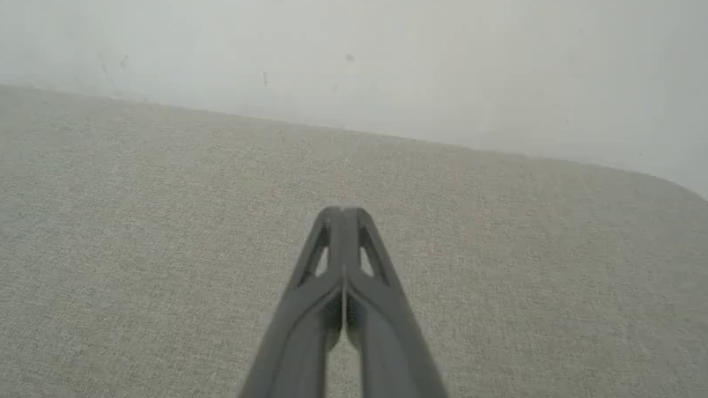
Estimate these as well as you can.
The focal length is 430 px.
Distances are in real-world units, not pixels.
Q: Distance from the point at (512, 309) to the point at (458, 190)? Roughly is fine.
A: approx. 14 cm
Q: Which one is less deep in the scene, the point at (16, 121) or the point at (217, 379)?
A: the point at (217, 379)
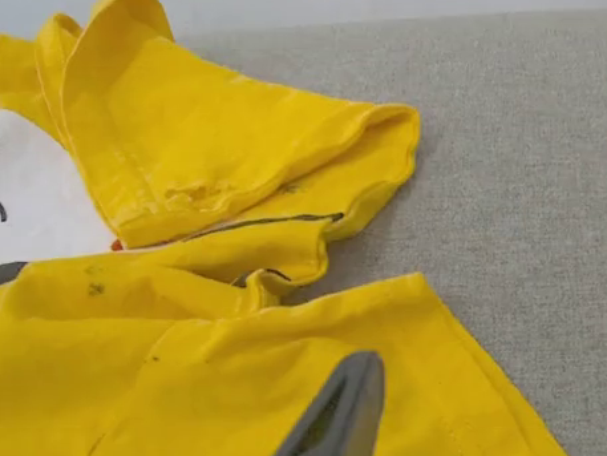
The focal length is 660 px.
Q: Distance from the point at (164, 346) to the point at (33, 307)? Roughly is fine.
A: approx. 4 cm
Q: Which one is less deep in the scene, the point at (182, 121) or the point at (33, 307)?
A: the point at (33, 307)
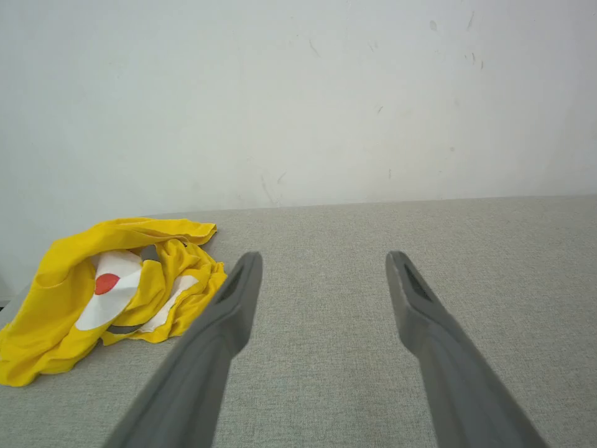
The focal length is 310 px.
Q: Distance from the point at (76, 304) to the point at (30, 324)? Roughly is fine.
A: approx. 4 cm
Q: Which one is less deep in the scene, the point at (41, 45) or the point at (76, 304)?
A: the point at (76, 304)
